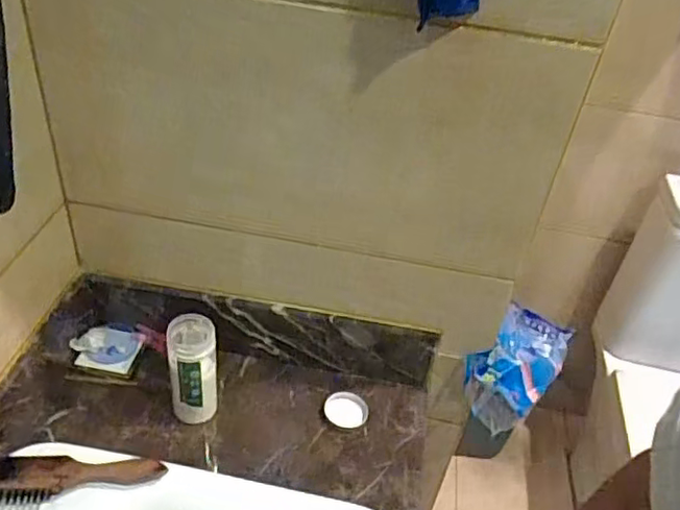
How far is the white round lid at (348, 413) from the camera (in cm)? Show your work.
Endpoints: (322, 410), (369, 410)
Physical size ≈ 6.5 cm
Size in pixels = 369 - 322 = 47 px
Focal length ≈ 640 px
Depth = focal length * physical size / size in pixels = 640 * 6.5 / 47 = 88.5 cm
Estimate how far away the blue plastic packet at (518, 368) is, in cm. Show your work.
Endpoints: (550, 321), (473, 418)
Physical size ≈ 18.6 cm
Size in pixels = sqrt((550 - 473)^2 + (418 - 321)^2) = 124 px
Depth = focal length * physical size / size in pixels = 640 * 18.6 / 124 = 96.0 cm
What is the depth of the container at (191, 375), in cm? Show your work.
Endpoints: (190, 313), (193, 424)
Physical size ≈ 14.6 cm
Size in pixels = sqrt((193 - 190)^2 + (424 - 313)^2) = 111 px
Depth = focal length * physical size / size in pixels = 640 * 14.6 / 111 = 84.2 cm
